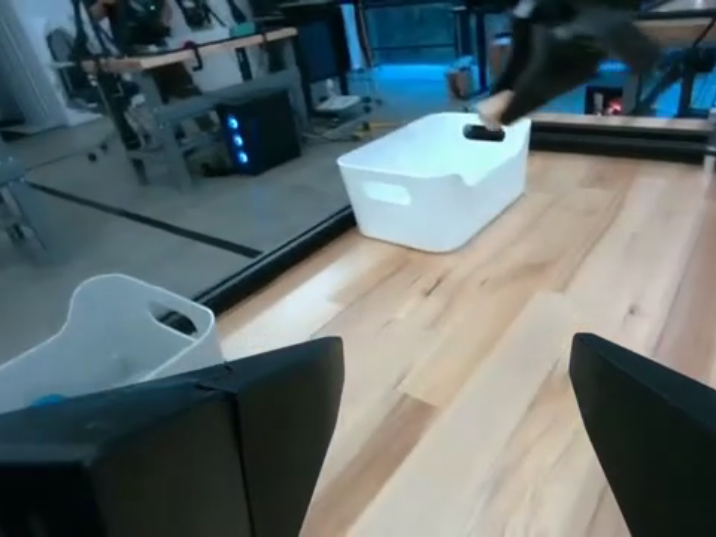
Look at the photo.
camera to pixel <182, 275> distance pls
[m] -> 2.28 meters
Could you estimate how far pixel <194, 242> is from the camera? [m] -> 2.58 meters
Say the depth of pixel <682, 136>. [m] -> 0.58 meters
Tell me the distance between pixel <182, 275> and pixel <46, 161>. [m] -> 2.92 meters
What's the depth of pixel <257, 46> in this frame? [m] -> 3.66 meters
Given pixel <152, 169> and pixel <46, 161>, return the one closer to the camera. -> pixel <152, 169>
